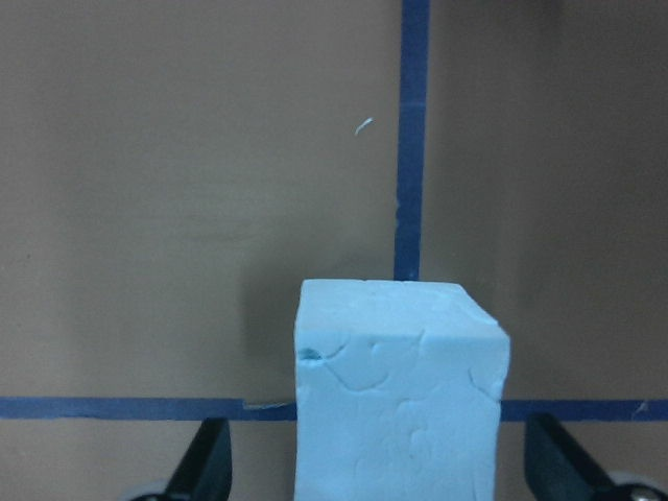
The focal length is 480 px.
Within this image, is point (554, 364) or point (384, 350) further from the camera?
point (554, 364)

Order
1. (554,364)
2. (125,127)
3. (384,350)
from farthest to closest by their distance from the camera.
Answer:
(554,364) → (125,127) → (384,350)

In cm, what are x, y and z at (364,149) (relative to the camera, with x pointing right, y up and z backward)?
(1.0, 3.8, -17.9)

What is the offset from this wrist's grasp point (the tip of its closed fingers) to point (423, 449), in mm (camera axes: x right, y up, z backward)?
(12, 2, 24)

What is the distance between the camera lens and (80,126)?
176mm

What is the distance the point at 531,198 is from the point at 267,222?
0.330 feet

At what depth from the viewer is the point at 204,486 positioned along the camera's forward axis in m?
0.12

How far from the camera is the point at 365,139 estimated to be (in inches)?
7.03

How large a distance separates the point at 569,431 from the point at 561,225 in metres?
0.09

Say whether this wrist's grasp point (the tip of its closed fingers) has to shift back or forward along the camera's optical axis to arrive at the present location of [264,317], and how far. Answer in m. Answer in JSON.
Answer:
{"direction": "forward", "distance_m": 0.031}

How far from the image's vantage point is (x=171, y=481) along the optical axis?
0.11 meters

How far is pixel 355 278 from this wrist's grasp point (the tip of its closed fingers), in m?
0.06

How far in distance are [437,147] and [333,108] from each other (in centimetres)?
4.1

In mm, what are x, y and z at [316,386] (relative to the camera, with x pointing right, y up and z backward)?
(-5, -37, -133)

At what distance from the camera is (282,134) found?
0.583 ft

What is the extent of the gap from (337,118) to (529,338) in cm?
11.5

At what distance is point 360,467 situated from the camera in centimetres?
13.7

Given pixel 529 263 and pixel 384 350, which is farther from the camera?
pixel 529 263

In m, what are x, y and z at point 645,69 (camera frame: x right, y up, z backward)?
(0.112, 0.066, -0.175)

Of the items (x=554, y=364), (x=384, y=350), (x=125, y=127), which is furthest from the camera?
(x=554, y=364)

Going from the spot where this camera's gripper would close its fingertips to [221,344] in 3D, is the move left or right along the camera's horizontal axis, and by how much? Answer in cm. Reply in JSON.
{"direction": "left", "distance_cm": 5.8}

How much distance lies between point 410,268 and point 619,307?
0.280 ft

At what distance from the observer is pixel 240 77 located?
6.84 inches

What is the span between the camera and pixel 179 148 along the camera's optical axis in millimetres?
178

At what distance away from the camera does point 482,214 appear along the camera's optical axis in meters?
0.18

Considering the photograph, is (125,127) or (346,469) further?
(125,127)

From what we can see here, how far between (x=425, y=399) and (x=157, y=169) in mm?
125
